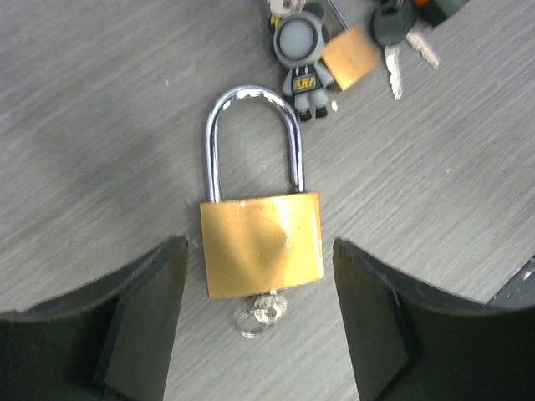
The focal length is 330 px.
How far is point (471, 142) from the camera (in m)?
0.230
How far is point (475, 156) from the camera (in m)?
0.232
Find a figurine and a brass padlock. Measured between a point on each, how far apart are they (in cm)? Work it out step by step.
Figurine: pixel (299, 38), depth ≈ 16.5 cm
Brass padlock: pixel (261, 241), depth ≈ 17.1 cm
Difference across the image ≈ 10.6 cm
Depth difference = 17.1 - 16.5 = 0.6 cm
Total distance = √(difference across the image² + depth difference²) = √(10.6² + 0.6²) = 10.6 cm
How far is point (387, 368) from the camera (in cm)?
8.3
